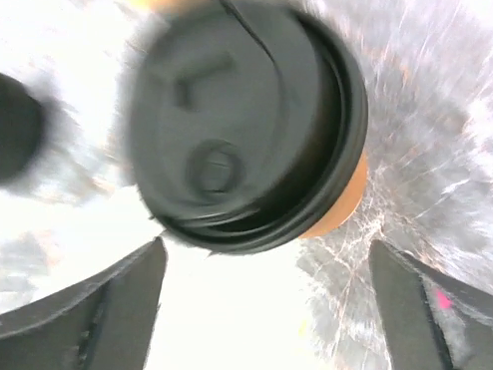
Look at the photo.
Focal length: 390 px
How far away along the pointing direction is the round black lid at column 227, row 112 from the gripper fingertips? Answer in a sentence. Only counting the approach direction, the round black lid at column 227, row 112 is forward of the fingertip plane by 15 mm.
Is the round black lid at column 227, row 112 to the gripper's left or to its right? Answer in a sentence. To grasp the round black lid at column 227, row 112, the jaws have to slide left.
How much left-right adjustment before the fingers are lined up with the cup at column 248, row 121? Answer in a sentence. Centering the tool tip on the cup at column 248, row 121 calls for a sideways translation of 5 mm left.
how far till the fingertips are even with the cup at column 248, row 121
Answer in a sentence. The forward distance from the fingertips along the approach axis to the cup at column 248, row 121 is 10 mm.
